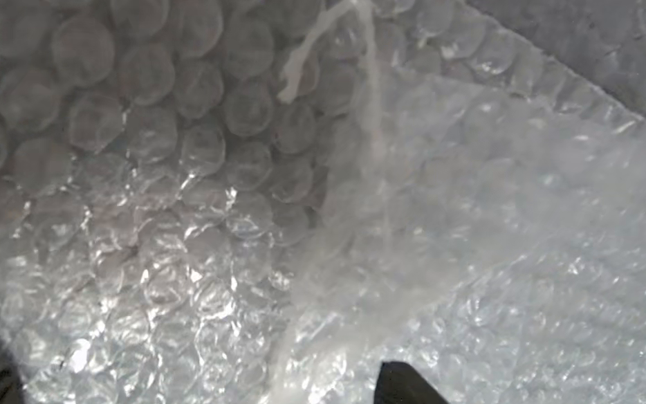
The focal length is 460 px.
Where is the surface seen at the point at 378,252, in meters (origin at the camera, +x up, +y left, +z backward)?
(-0.010, -0.011, -0.112)

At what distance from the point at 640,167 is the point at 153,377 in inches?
5.24

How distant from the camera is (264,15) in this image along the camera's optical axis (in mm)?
71

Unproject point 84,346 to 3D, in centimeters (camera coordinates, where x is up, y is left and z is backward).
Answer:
(-2.6, 4.6, -8.4)

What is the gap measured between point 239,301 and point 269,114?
0.04 metres

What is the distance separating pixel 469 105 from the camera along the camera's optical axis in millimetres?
103

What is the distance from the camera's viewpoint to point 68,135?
64 mm

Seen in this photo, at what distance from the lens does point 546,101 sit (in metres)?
0.11

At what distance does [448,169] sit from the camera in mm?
110

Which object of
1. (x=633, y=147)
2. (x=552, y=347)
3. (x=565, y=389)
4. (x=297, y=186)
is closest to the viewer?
(x=297, y=186)

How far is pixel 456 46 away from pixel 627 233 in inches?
3.74

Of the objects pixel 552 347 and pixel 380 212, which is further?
pixel 552 347

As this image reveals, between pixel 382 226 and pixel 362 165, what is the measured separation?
0.057 feet

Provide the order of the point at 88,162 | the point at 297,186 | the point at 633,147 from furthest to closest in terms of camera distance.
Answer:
the point at 633,147 > the point at 297,186 > the point at 88,162

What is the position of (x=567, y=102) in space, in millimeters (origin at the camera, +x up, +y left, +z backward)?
(21, -52, -118)

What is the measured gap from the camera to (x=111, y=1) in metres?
0.06

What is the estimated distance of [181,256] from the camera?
0.280ft

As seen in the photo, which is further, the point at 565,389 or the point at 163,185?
the point at 565,389

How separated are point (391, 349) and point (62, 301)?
3.36 inches

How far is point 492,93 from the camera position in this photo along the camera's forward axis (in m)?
0.10

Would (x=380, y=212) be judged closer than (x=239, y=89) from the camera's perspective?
No

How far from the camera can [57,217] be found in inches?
2.72
